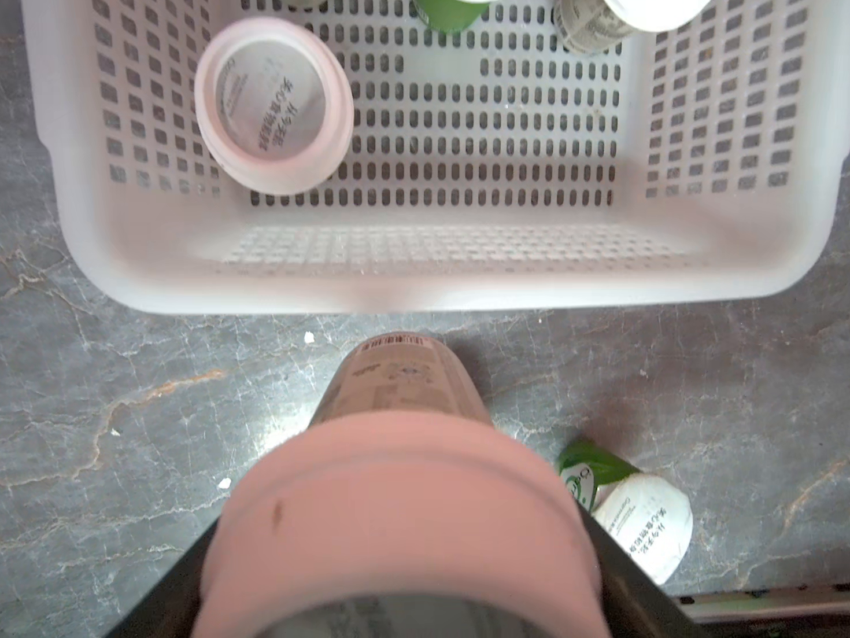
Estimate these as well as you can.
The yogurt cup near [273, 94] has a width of 6.9 centimetres.
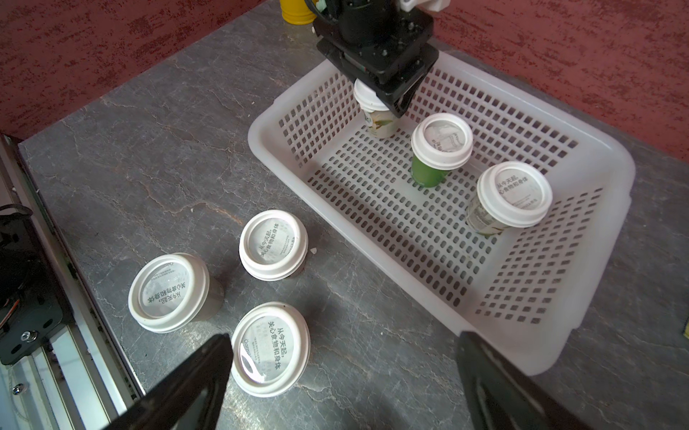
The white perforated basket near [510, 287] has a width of 35.4 centimetres.
